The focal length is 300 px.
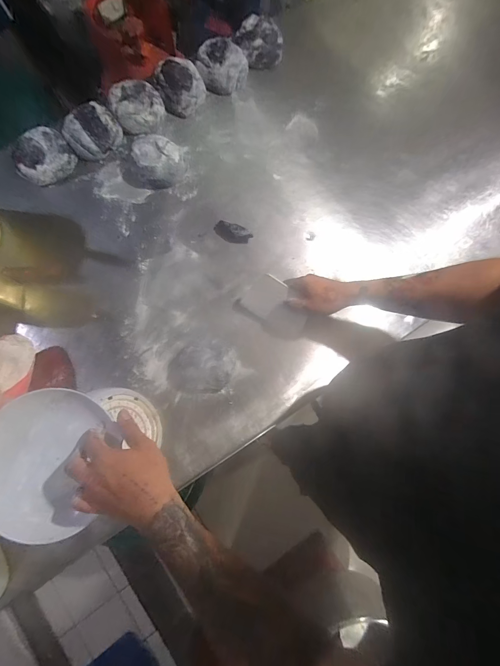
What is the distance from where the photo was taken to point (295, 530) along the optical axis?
52.96 inches

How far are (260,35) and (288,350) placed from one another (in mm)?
759

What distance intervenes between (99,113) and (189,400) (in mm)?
673

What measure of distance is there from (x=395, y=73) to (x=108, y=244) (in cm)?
81.3

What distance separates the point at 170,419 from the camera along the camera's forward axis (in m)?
0.599

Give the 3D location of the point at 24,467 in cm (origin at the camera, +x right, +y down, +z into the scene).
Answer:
(-31.3, 18.7, 42.3)

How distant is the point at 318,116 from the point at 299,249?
353 millimetres

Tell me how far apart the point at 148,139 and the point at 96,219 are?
0.205m

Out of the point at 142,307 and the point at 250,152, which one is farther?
the point at 250,152

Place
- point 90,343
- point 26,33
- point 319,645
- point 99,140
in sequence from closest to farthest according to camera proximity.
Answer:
point 319,645 → point 90,343 → point 99,140 → point 26,33

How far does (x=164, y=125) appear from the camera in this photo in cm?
71.9

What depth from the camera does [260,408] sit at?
2.002 ft

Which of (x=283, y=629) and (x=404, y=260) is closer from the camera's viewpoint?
(x=283, y=629)

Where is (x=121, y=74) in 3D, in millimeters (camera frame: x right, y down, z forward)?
(-400, -809, 952)

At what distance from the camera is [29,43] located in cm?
119.3

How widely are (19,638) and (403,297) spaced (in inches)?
66.28

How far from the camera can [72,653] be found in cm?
114.1

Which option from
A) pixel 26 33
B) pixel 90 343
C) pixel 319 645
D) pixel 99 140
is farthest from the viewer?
pixel 26 33

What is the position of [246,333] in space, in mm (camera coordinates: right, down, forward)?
(-6, 0, 632)

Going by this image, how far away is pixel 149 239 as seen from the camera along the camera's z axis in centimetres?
67.5

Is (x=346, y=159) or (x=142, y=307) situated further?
(x=346, y=159)

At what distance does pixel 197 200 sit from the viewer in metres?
0.683

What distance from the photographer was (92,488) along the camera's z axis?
361 millimetres
